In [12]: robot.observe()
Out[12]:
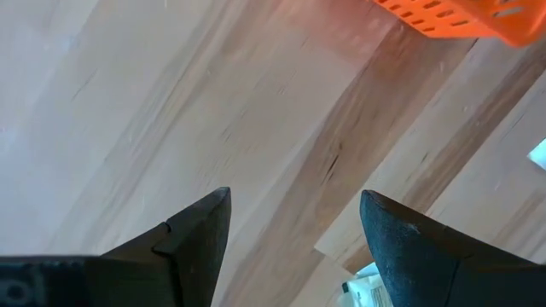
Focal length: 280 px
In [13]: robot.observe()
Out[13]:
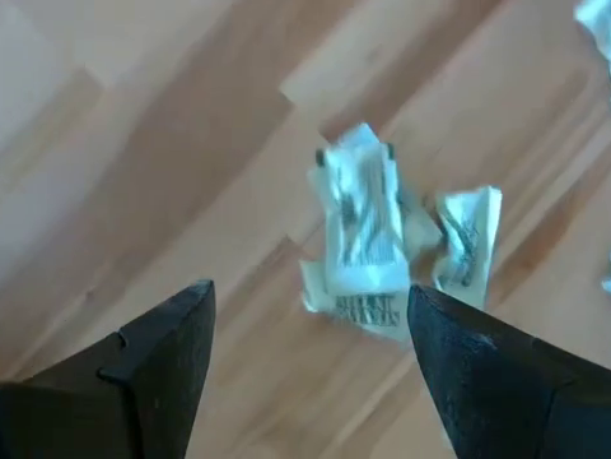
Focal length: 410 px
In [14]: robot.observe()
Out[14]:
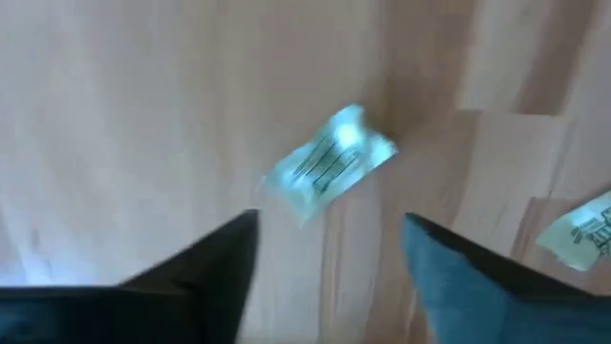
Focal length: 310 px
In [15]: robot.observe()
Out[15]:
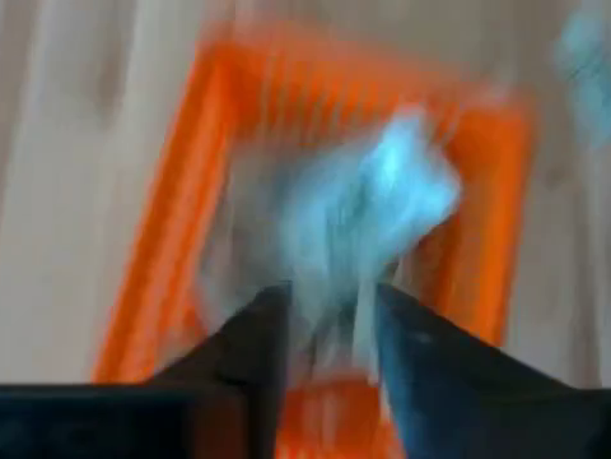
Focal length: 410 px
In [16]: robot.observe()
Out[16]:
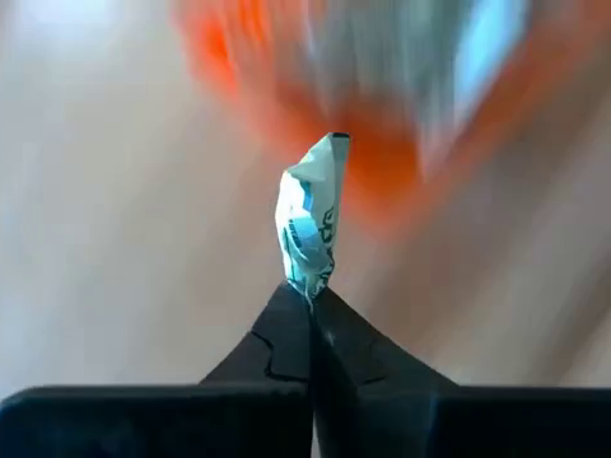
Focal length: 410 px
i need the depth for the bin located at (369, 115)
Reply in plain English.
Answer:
Its depth is about 19.5 cm.
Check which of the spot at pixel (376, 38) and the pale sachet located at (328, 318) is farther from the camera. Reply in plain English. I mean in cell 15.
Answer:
The spot at pixel (376, 38) is further.
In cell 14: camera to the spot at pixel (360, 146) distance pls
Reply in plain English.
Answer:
The spot at pixel (360, 146) sits about 14.9 cm away.
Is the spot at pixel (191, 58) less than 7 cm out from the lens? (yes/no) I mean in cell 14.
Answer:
no
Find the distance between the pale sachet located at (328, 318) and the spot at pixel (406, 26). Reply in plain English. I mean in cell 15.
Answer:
Around 15.4 cm.
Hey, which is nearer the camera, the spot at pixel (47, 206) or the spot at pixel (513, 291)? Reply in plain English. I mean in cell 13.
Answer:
The spot at pixel (47, 206), by the look of it.
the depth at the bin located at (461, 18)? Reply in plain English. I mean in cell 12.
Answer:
Around 10.7 cm.
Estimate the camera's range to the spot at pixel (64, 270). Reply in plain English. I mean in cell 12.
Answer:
Estimated at 3.5 cm.
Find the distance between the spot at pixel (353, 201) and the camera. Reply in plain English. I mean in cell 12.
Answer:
Around 16.8 cm.
